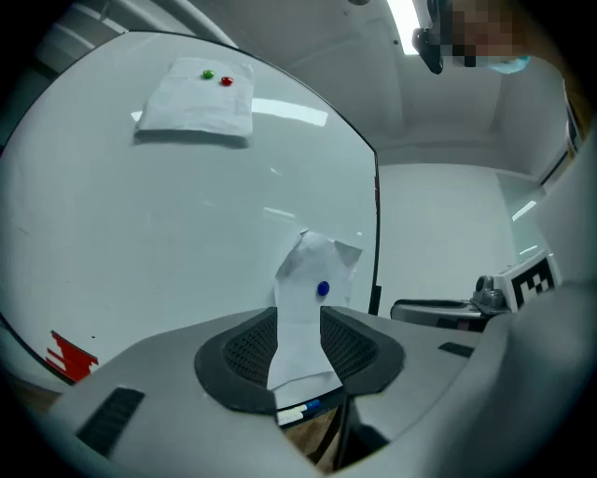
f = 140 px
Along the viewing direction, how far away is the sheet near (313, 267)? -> 0.262 metres
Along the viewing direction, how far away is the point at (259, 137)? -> 0.231 metres
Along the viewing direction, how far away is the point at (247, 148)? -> 0.216 metres
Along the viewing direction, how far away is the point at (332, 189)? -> 0.324 metres
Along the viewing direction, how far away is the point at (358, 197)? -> 0.388 metres
